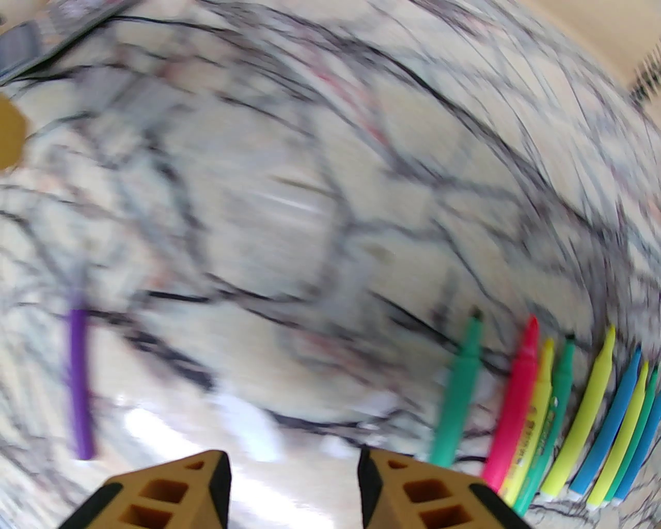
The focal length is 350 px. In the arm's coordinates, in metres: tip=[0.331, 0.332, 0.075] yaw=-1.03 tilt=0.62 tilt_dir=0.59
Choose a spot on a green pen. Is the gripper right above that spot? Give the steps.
Green pen: pixel (467, 362)
Going straight down, the gripper lands at: (308, 388)
Offset right in the image: about 0.079 m
Offset up in the image: about 0.010 m
Image right, in the arm's axes = (cos(yaw), sin(yaw)) = (cos(-1.03), sin(-1.03)) = (0.515, -0.857)
Image up, in the arm's axes = (-sin(yaw), cos(yaw)) = (0.857, 0.515)
Move = offset right * image right + offset up * image up = 0.079 * (0.515, -0.857) + 0.010 * (0.857, 0.515) = (0.049, -0.063) m
Target = tip + move = (0.331, 0.332) + (0.049, -0.063) = (0.380, 0.269) m
Distance to move = sqrt(0.049^2 + (-0.063)^2) = 0.080 m
Lined up (within 0.02 m)? 0.080 >= 0.02, so no
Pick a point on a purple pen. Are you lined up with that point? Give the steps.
Purple pen: pixel (81, 417)
Going straight down, the gripper lands at: (308, 388)
Offset right in the image: about -0.129 m
Offset up in the image: about -0.026 m
Image right, in the arm's axes = (cos(yaw), sin(yaw)) = (cos(-1.03), sin(-1.03)) = (0.515, -0.857)
Image up, in the arm's axes = (-sin(yaw), cos(yaw)) = (0.857, 0.515)
Move = offset right * image right + offset up * image up = -0.129 * (0.515, -0.857) + (-0.026) * (0.857, 0.515) = (-0.089, 0.097) m
Target = tip + move = (0.331, 0.332) + (-0.089, 0.097) = (0.242, 0.429) m
Distance to move = sqrt((-0.089)^2 + 0.097^2) = 0.132 m
Lined up (within 0.02 m)? 0.132 >= 0.02, so no
